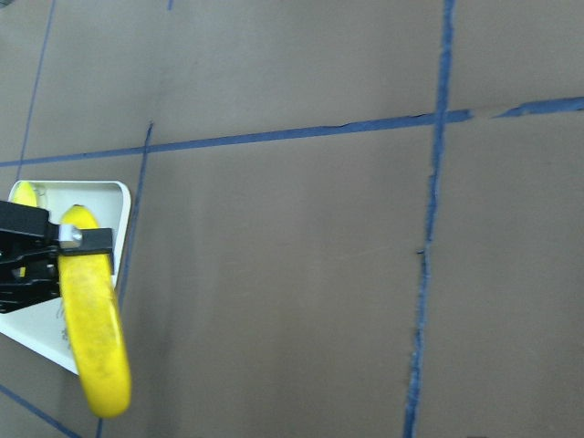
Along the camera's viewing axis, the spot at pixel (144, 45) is 630 mm out.
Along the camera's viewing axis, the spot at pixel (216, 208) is 486 mm out.
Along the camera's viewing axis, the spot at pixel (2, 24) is 1017 mm out.
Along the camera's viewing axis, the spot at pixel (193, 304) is 483 mm out.
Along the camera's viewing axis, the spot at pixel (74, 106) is 728 mm out.
